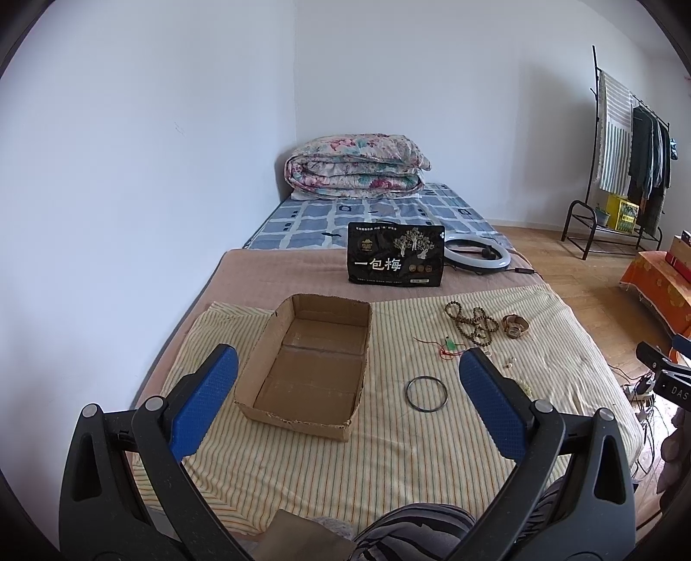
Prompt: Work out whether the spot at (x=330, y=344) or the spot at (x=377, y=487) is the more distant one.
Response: the spot at (x=330, y=344)

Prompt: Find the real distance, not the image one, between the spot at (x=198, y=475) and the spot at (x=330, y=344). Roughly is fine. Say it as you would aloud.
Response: thirteen inches

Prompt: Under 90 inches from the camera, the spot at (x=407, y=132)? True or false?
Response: true

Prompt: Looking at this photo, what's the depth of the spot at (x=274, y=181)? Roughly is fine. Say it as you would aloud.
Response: forty-nine inches

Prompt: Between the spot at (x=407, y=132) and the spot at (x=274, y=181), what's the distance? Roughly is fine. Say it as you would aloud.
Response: thirty-seven inches

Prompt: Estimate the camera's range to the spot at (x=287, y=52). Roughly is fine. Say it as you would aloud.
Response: forty-six inches

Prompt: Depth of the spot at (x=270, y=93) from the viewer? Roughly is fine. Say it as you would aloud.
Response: forty-one inches

